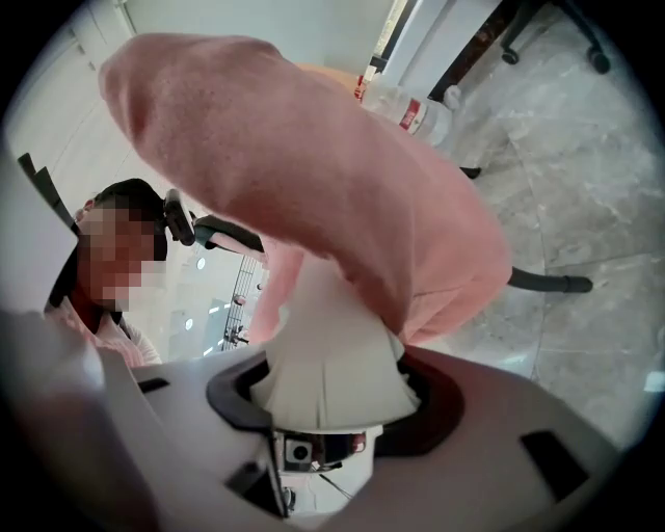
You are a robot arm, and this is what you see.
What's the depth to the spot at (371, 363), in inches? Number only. 2.7
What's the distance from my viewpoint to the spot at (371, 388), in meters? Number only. 0.059
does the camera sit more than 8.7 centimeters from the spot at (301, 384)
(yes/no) No
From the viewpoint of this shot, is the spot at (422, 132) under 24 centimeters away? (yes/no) No
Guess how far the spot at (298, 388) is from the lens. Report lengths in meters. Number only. 0.059
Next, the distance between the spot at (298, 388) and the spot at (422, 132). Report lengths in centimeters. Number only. 103.5
